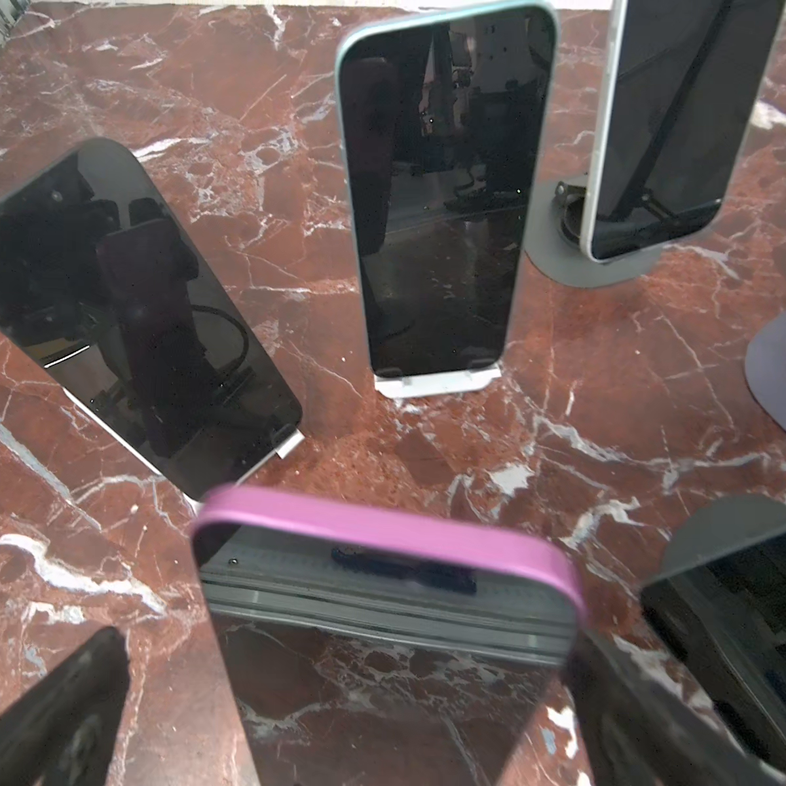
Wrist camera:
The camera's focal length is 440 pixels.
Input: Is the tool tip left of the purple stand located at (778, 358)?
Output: Yes
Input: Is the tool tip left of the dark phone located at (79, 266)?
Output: No
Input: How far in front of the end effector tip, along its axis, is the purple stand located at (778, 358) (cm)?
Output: About 15.7 centimeters
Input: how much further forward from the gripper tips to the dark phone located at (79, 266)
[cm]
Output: About 9.6 centimeters
